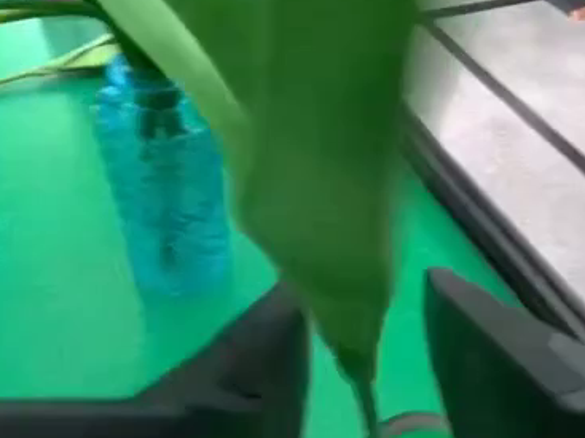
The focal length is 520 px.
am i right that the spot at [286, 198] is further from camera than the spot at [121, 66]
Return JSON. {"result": false}
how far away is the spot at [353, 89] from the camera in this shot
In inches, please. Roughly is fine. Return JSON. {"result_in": 3}
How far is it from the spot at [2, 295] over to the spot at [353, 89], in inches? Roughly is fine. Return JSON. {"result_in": 11}
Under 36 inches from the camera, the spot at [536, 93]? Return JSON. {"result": false}
